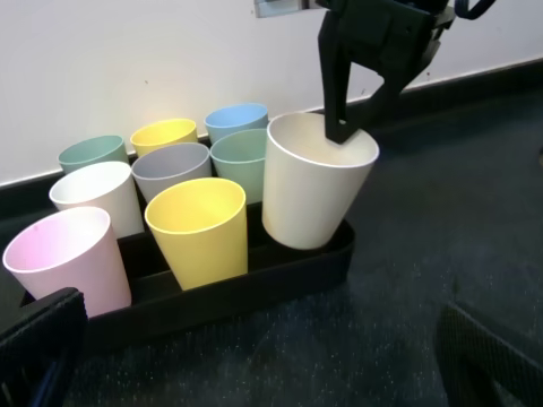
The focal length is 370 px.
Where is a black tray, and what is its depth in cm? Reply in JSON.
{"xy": [225, 296], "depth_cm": 27.8}
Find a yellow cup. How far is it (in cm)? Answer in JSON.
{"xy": [198, 231], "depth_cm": 24.3}
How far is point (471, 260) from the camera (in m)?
0.300
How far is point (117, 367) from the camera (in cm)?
27.1
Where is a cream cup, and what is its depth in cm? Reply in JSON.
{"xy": [308, 193], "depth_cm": 24.0}
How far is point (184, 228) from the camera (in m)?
0.311
